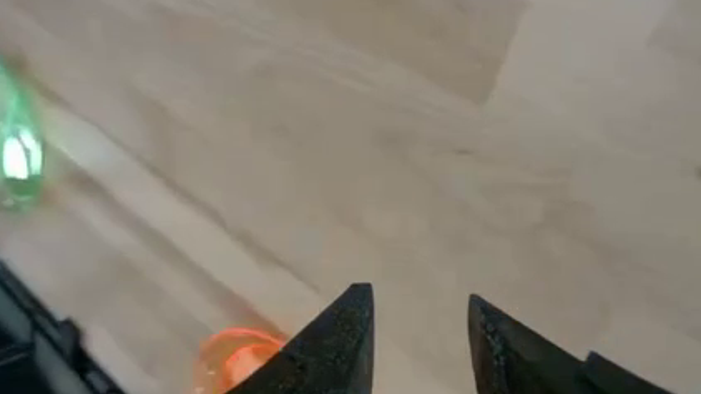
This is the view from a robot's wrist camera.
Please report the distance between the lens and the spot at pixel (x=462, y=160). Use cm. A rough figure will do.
Approximately 25 cm.
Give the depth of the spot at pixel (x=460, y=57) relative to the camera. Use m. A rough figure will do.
Approximately 0.24 m.
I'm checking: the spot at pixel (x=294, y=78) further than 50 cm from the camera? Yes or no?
No.
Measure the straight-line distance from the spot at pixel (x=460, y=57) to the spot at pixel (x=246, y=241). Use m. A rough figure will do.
Approximately 0.18 m.
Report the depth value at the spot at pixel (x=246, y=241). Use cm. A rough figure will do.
Approximately 35 cm.
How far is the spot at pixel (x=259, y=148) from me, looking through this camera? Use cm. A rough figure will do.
Approximately 33 cm.
